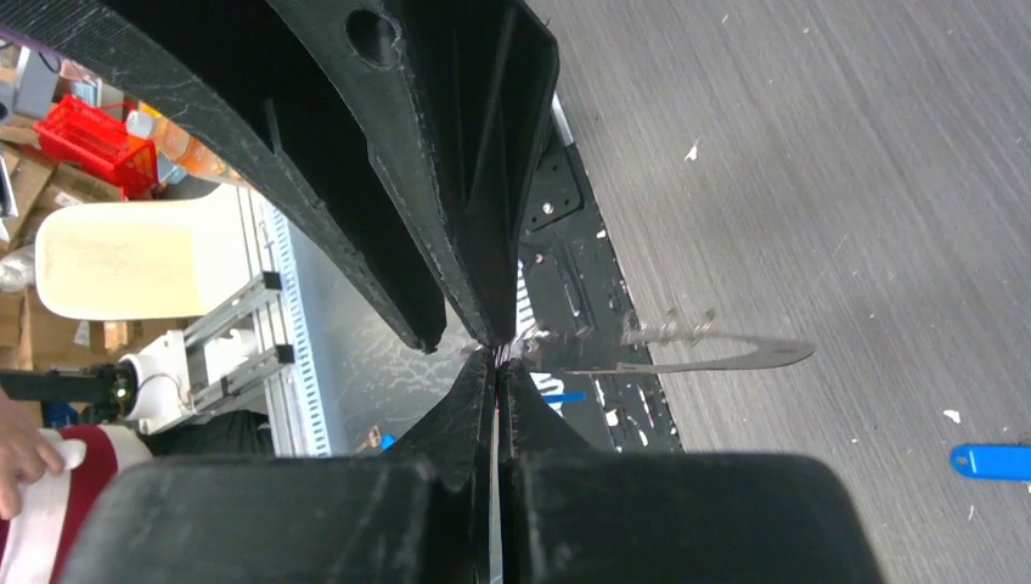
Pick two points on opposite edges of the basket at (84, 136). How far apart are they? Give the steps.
Physical size ~ 29.1 cm
Edges: (86, 171), (115, 121)
Apparent size = sqrt((115 - 86)**2 + (171 - 121)**2) = 58 px
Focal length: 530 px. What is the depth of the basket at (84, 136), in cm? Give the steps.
Distance from the camera = focal length * physical size / apparent size = 530 * 29.1 / 58 = 265.9 cm
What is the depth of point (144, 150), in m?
2.616
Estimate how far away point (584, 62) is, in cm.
53.9
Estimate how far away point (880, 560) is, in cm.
38.1
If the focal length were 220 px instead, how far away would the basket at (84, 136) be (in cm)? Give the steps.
Distance from the camera = focal length * physical size / apparent size = 220 * 29.1 / 58 = 110.4 cm
